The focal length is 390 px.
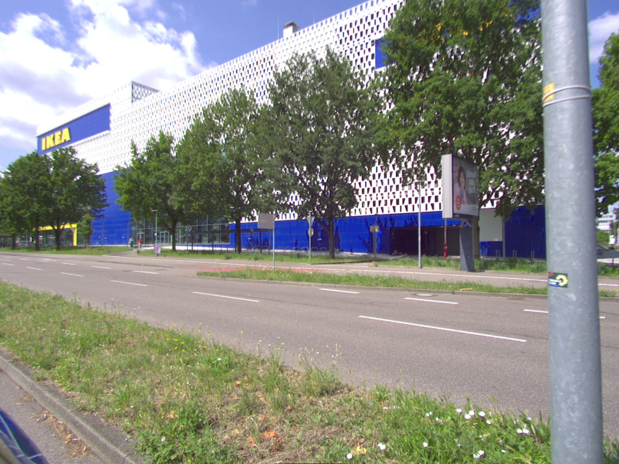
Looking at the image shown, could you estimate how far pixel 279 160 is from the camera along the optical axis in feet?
97.8

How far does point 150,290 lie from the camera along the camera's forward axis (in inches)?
487

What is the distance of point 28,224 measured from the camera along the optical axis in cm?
5978

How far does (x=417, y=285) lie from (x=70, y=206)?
5557 centimetres

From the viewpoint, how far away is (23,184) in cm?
5453

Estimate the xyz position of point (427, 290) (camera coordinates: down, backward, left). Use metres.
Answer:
(1.79, -12.26, -3.76)

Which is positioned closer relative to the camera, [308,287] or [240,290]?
[240,290]

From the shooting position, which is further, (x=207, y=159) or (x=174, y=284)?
(x=207, y=159)

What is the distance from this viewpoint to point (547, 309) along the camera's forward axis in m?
8.87

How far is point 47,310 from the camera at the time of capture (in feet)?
24.5

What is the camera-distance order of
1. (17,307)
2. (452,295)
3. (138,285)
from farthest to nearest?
(138,285), (452,295), (17,307)

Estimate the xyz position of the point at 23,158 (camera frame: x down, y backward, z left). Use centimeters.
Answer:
(-1144, -6206, 4593)

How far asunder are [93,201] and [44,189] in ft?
20.9

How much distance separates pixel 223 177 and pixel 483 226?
980 inches

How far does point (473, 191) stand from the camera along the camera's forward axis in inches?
760

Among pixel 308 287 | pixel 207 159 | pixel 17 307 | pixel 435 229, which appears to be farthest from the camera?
pixel 435 229

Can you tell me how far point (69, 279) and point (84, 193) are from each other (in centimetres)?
4829

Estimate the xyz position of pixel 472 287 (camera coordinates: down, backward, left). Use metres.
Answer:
(1.72, -12.44, -5.25)

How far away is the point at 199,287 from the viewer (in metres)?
13.7

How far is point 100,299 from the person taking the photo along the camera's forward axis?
10004 millimetres

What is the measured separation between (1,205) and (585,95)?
2957 inches

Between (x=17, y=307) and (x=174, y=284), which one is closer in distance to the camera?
(x=17, y=307)

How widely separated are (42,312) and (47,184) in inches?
2243
